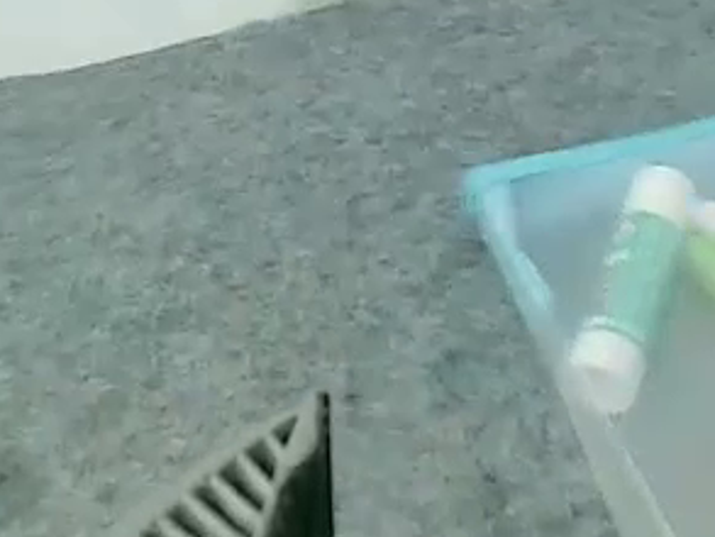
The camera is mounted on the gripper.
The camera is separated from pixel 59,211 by 44.4 centimetres.
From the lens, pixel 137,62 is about 52.2 centimetres away.
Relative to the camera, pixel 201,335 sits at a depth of 37.0 centimetres.
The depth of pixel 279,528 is 10.5 centimetres.
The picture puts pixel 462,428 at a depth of 31.3 centimetres.
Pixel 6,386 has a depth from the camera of 37.0 centimetres.
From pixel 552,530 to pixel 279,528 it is 19.0 centimetres.
